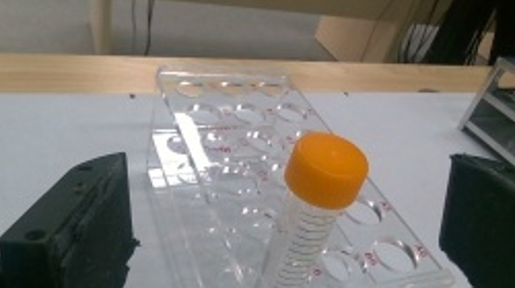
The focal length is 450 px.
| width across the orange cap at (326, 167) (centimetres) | 1.9 |
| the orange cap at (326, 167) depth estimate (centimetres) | 11.5 |
